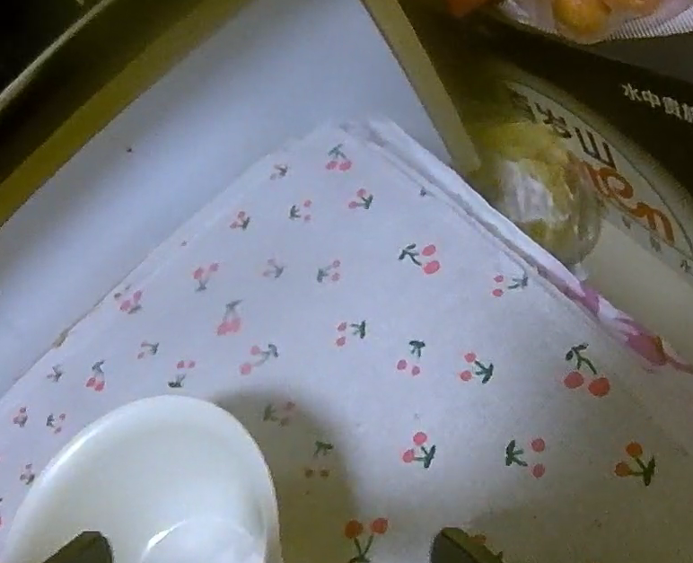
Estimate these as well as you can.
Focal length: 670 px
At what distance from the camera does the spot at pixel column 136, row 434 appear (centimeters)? 21.1 cm.
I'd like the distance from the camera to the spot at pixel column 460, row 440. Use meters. 0.196 m.
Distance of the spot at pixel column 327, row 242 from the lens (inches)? 11.1 in.
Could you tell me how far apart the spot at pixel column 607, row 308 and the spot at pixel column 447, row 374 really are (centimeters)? 6.1 cm.
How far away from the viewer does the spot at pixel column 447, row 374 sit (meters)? 0.213 m.
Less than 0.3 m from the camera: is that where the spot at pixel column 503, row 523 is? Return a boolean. True
